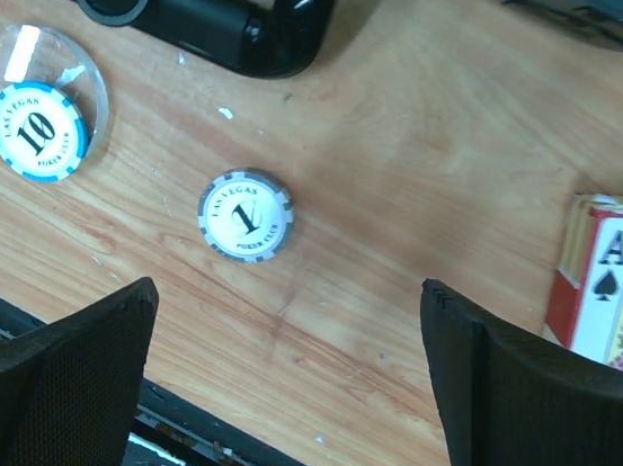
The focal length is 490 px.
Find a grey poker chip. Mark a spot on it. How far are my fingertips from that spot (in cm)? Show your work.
Where the fingertips would meet: pixel (289, 291), depth ≈ 14.9 cm
Grey poker chip: pixel (245, 211), depth ≈ 19.6 cm
Forward = object depth − fingertip depth = 19.6 − 14.9 = 4.7 cm
Right of the fingertips ≈ -2.0 cm
Down from the fingertips ≈ -2.6 cm
Total distance = √(forward² + right² + down²) = √(4.7² + (-2.0)² + (-2.6)²) = 5.7 cm
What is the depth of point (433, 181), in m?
0.19
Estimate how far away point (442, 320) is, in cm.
12.5
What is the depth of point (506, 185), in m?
0.19
